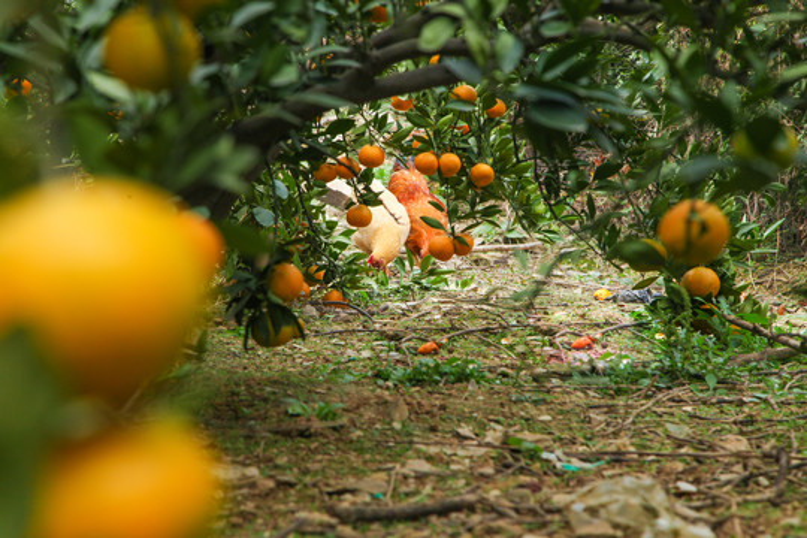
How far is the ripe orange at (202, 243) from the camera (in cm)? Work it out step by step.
Edges: (186, 210), (215, 273)
Physical size ≈ 8.5 cm
Size in pixels = √((215 - 186)² + (273 - 210)²) = 69 px
Focal length ≈ 2100 px
Distance = focal length × physical size / size in pixels = 2100 × 8.5 / 69 = 258.7 cm
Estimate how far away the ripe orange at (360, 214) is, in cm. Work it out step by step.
Edges: (345, 215), (372, 215)
Physical size ≈ 5.9 cm
Size in pixels = 372 - 345 = 27 px
Distance = focal length × physical size / size in pixels = 2100 × 5.9 / 27 = 458.9 cm
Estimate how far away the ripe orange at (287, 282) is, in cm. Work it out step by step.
Edges: (286, 262), (286, 302)
Physical size ≈ 7.9 cm
Size in pixels = 302 - 262 = 40 px
Distance = focal length × physical size / size in pixels = 2100 × 7.9 / 40 = 414.8 cm
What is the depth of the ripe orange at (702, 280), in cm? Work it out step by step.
Edges: (680, 282), (720, 282)
Physical size ≈ 8.9 cm
Size in pixels = 720 - 680 = 40 px
Distance = focal length × physical size / size in pixels = 2100 × 8.9 / 40 = 467.2 cm
